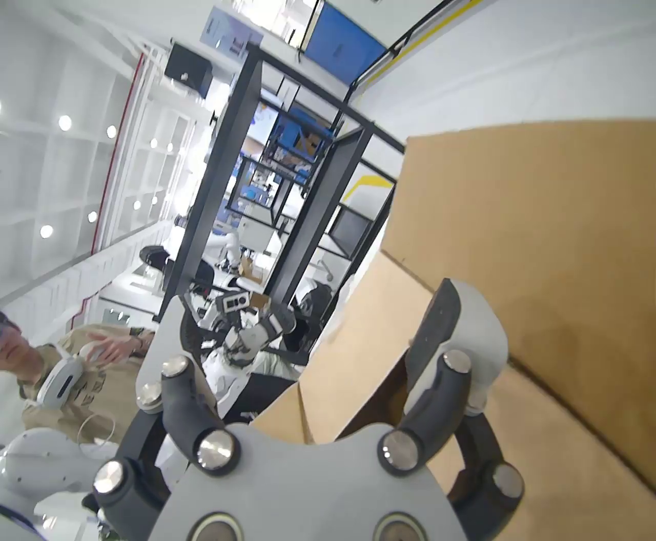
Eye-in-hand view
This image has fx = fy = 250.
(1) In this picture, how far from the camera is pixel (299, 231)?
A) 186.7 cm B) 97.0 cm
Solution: B
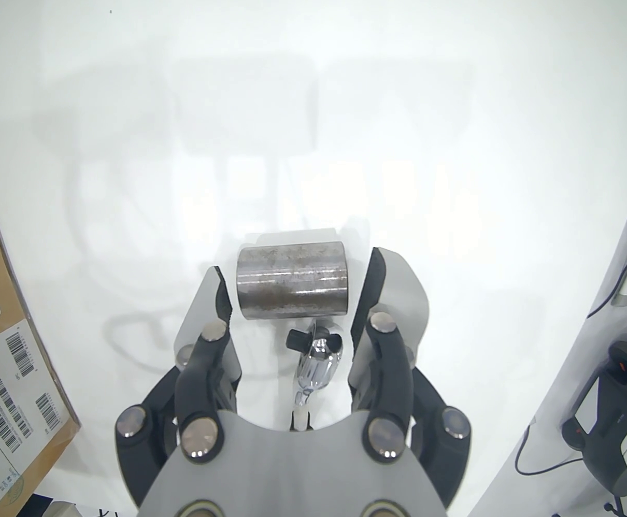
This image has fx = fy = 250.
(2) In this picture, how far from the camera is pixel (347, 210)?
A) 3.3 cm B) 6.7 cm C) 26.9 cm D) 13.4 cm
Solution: D
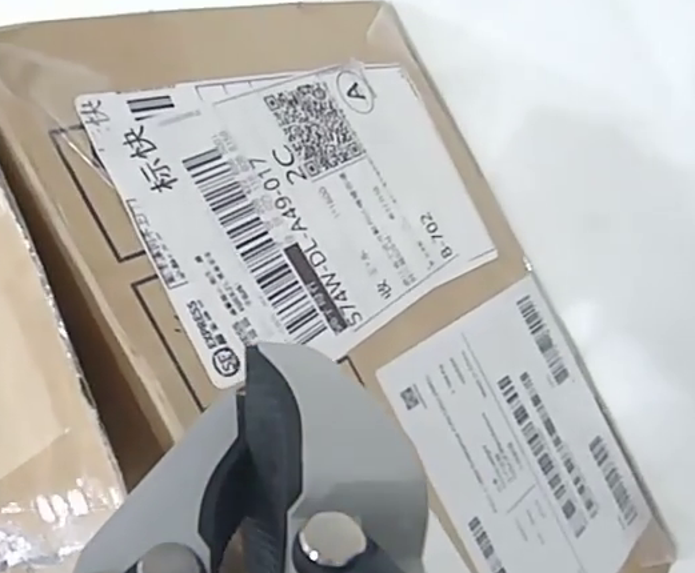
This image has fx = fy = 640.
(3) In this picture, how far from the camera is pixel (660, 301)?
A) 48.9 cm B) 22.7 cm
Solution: B
